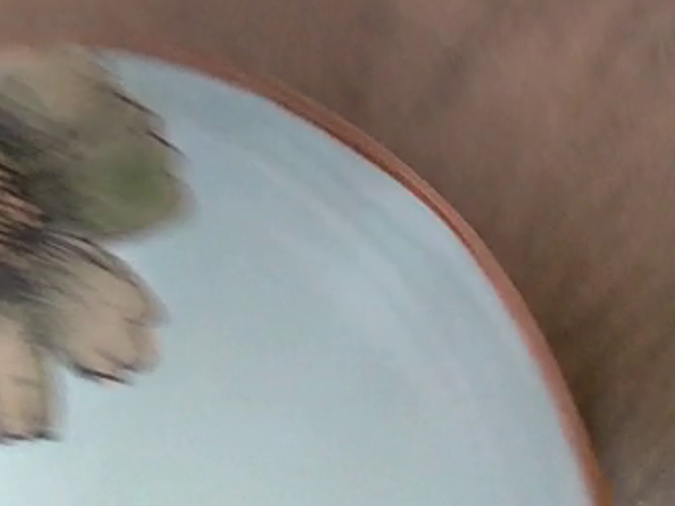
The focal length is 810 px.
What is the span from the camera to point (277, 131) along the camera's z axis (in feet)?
0.45

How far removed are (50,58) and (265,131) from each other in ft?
0.14

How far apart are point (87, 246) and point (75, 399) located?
34 mm

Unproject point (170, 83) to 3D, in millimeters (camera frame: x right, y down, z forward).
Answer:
(-29, -29, 142)

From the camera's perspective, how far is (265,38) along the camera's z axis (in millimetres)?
159

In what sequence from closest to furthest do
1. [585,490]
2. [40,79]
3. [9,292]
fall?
1. [585,490]
2. [40,79]
3. [9,292]

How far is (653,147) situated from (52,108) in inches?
4.24

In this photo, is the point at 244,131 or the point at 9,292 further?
the point at 9,292

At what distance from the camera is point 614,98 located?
0.14 m

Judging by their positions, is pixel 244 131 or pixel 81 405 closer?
pixel 244 131

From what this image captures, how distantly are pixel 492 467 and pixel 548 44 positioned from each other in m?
0.07

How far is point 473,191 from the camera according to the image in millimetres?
147

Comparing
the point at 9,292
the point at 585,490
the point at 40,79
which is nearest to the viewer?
the point at 585,490

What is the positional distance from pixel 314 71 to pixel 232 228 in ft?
0.11

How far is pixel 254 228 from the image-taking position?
0.491 feet

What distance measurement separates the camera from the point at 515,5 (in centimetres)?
14.4

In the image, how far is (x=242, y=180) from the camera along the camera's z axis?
147mm

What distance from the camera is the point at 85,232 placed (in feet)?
0.54

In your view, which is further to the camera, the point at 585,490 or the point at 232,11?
the point at 232,11

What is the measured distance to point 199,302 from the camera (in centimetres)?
15.8

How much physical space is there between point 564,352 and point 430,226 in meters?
0.04

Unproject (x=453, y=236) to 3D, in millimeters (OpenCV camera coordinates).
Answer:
(18, -2, 128)

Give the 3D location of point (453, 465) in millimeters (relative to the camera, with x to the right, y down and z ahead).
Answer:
(21, 38, 141)
